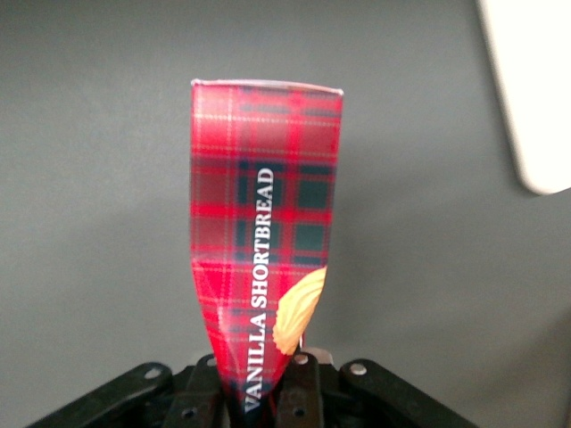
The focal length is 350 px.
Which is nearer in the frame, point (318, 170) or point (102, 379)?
point (318, 170)

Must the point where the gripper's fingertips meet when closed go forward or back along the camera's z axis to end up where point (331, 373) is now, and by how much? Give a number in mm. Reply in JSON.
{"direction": "back", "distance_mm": 48}

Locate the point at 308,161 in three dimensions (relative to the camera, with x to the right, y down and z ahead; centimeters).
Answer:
(0.6, -1.6, 10.0)

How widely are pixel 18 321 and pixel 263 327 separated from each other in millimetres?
379

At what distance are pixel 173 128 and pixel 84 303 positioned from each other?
20.6 centimetres

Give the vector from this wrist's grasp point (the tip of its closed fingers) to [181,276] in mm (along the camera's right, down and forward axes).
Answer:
(-100, 9, 201)

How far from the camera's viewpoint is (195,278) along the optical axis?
10.7 centimetres

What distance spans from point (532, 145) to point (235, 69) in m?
0.317

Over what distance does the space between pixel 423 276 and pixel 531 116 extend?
0.201 m

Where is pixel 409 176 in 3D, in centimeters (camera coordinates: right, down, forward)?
(12.9, -4.4, 36.5)

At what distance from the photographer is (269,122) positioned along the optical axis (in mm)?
97

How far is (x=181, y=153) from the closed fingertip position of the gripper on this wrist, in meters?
0.232

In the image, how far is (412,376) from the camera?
41.0cm

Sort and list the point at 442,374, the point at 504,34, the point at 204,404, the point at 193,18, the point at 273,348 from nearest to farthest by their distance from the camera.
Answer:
the point at 204,404 < the point at 273,348 < the point at 193,18 < the point at 504,34 < the point at 442,374

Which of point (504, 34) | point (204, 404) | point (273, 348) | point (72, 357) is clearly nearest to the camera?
point (204, 404)

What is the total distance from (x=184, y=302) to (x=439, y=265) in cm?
28.4

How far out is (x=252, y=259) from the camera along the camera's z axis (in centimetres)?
10.4

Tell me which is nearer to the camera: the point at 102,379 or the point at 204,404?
the point at 204,404

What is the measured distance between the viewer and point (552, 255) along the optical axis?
1.297ft

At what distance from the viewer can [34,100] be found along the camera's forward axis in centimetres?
32.1

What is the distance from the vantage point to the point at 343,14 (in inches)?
13.02

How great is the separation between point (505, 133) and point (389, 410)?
0.369 meters

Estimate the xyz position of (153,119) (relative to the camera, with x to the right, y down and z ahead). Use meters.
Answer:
(-0.130, -0.096, 0.333)

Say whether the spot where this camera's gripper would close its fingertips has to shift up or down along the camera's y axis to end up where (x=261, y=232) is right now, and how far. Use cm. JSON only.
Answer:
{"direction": "up", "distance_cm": 4.8}

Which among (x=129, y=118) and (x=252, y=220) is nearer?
(x=252, y=220)

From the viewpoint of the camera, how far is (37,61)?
12.44 inches

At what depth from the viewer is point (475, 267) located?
1.281 feet
